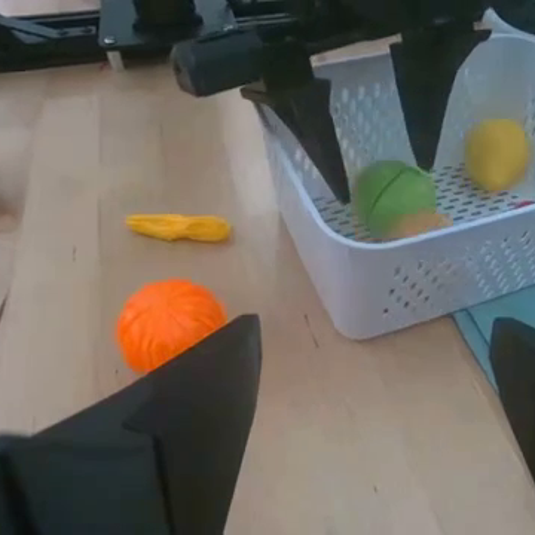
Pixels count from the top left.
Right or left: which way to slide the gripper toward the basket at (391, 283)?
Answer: right
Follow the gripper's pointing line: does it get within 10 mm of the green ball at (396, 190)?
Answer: no
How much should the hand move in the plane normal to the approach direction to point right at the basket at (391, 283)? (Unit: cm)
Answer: 2 cm right, 3 cm down
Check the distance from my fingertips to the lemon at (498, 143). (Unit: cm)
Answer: 26 cm
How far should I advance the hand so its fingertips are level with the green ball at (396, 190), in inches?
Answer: 7 in
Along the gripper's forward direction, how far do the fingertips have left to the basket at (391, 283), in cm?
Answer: 11 cm
